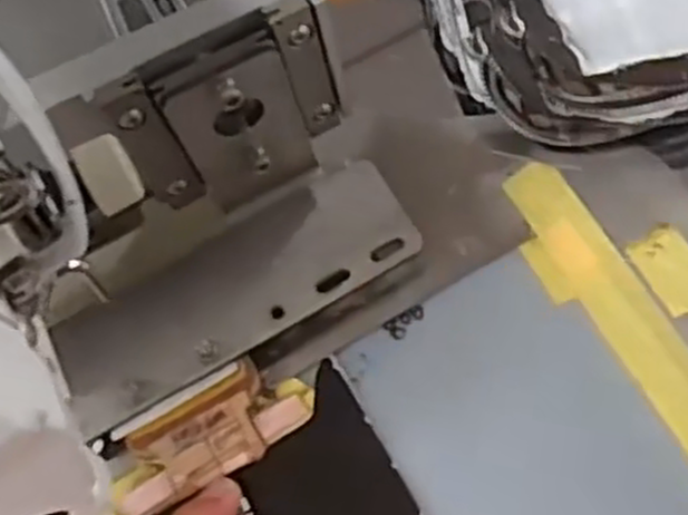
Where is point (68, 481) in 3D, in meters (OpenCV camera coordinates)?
(-0.065, 0.052, 0.225)

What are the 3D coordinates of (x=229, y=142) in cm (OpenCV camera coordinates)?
(-4.3, -4.4, 33.3)

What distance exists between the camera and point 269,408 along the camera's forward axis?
35.7 cm

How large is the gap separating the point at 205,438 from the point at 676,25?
0.251 m

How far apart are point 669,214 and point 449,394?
4.71 inches

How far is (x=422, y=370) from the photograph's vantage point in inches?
14.19

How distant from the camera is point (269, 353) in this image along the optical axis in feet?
1.209

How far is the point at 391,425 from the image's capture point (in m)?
0.352

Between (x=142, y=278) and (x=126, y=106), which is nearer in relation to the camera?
(x=126, y=106)

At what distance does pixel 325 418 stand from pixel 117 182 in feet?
0.492

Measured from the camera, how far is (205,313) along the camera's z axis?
0.377 meters

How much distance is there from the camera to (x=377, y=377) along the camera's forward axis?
357mm

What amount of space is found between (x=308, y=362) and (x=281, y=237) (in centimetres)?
5.3

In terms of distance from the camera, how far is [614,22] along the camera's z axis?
353mm

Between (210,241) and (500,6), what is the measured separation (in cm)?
15.7

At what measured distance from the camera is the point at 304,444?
0.350m

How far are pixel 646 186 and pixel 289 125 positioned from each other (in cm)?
15.5

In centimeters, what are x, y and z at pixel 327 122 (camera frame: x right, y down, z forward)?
(-0.7, -5.6, 35.9)

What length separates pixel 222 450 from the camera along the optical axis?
1.138 feet

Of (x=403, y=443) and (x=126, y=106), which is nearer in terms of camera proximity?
(x=126, y=106)

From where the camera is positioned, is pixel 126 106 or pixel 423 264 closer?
pixel 126 106
